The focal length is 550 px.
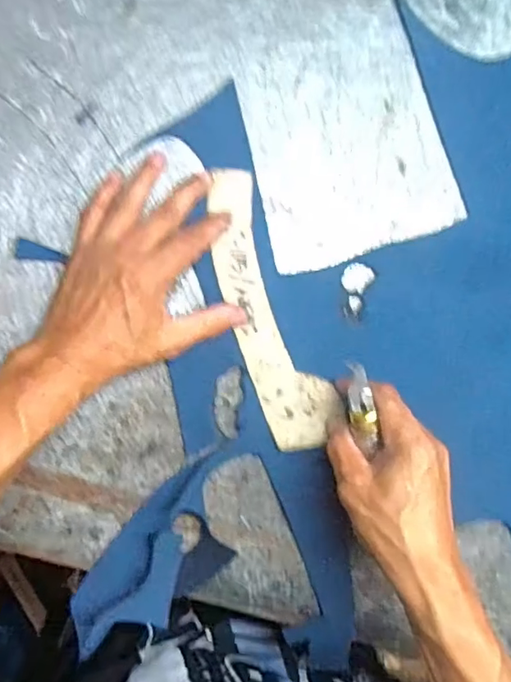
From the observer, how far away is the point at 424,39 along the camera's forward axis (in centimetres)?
42.3

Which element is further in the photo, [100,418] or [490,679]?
[100,418]

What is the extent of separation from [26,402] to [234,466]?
0.156 metres

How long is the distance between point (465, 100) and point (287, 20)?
0.488ft

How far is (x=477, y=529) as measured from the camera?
0.432 m

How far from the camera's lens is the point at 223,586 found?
40.7cm

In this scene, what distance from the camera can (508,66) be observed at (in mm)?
433

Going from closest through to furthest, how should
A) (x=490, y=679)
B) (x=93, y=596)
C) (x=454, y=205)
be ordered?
(x=490, y=679)
(x=93, y=596)
(x=454, y=205)

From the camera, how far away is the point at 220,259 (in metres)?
0.404

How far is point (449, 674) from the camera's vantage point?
1.035ft

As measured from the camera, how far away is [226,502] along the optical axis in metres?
0.408

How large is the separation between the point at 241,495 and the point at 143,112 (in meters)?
0.289

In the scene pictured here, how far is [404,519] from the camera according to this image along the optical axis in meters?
0.330

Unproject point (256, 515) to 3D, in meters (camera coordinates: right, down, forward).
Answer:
(0.001, 0.131, 0.413)

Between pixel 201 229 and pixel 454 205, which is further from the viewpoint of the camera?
pixel 454 205

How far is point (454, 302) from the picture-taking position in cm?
43.6

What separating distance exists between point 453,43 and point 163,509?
0.413 metres

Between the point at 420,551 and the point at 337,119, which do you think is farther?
the point at 337,119

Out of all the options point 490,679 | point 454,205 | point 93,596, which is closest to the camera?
point 490,679

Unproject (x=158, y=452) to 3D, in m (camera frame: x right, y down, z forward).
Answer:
(-0.071, 0.082, 0.405)

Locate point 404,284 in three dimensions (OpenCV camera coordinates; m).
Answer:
(0.116, -0.044, 0.428)

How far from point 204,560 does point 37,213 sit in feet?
0.910

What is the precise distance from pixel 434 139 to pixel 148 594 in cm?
39.7
